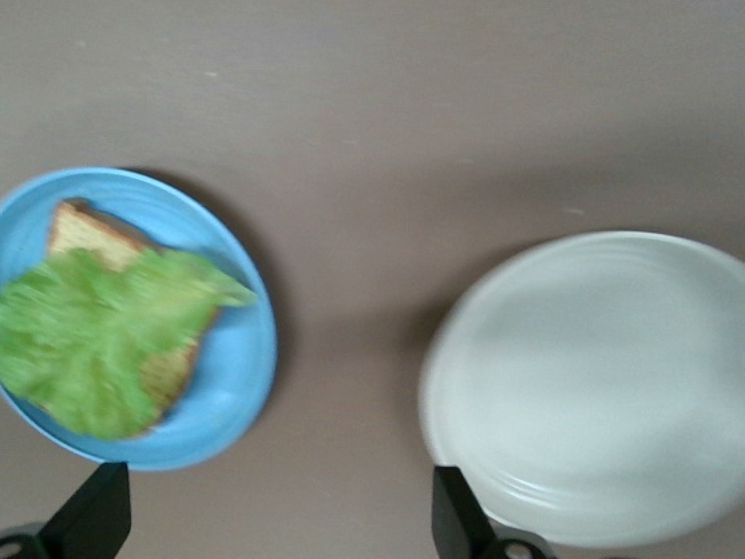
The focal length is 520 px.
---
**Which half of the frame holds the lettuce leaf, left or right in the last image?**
left

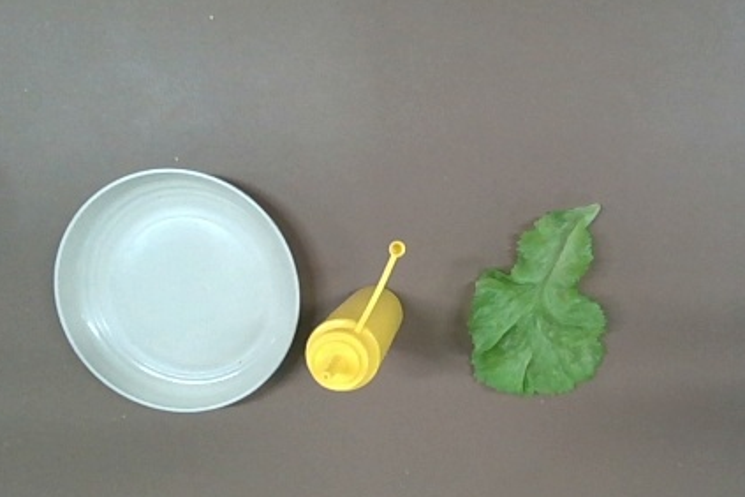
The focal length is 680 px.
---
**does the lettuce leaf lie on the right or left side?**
right

